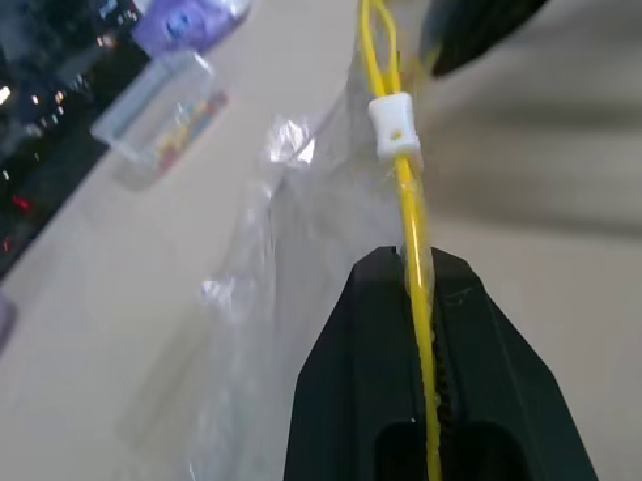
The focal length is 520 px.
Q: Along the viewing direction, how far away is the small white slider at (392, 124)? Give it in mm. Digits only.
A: 83
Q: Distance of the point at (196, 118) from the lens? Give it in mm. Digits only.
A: 443
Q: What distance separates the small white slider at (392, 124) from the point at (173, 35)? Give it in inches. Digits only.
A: 22
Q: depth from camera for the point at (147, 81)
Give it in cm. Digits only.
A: 45
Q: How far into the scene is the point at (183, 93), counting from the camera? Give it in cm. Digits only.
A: 44
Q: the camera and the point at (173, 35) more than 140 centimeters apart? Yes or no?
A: No
